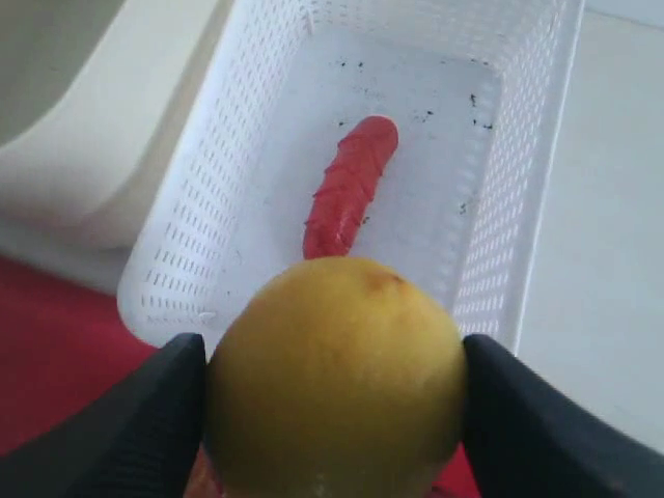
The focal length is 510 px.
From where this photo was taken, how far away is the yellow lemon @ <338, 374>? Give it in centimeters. 9.3
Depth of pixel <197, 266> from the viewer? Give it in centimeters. 24.4
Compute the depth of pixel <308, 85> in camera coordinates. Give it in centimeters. 30.4
